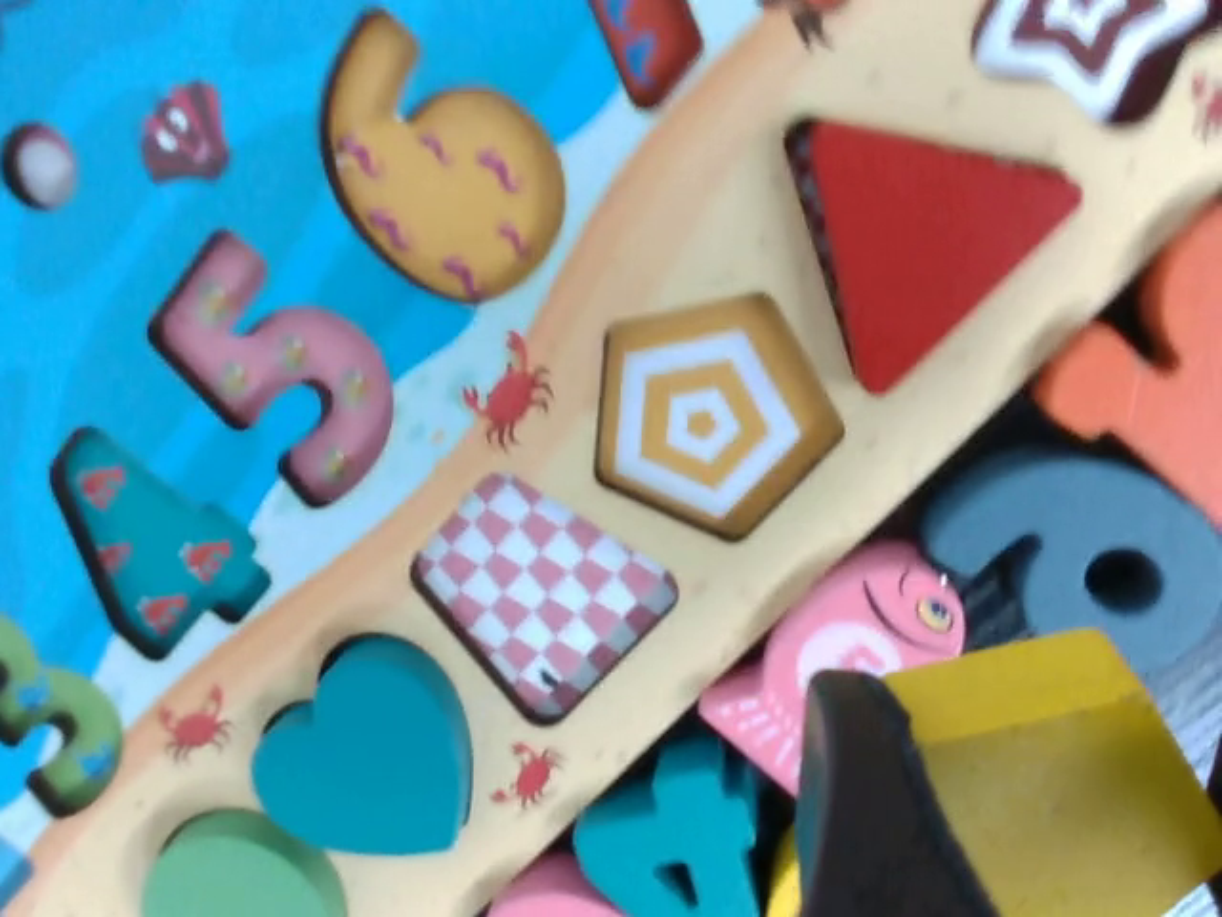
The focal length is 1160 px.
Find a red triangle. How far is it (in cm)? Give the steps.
Pixel: (915, 230)
Opposite edges: (812, 123), (982, 296)
Apparent span = √((982 − 812)² + (296 − 123)²) = 243 px
Real span ≈ 3.1 cm
Distance = focal length × real span / apparent span = 1160 × 3.1 / 243 = 14.8 cm
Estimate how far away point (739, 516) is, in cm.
17.3
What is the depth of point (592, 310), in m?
0.165
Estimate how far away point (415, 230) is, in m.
0.167
